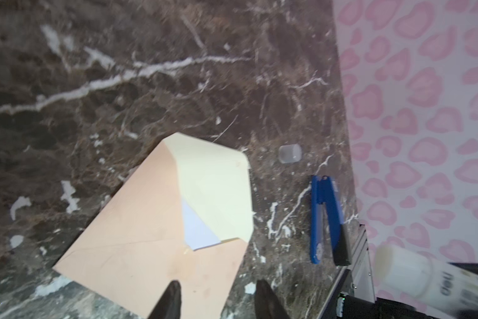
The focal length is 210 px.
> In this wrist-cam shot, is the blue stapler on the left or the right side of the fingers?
Right
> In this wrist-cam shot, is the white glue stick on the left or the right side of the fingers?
Right
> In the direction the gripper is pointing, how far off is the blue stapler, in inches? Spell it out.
Eleven inches
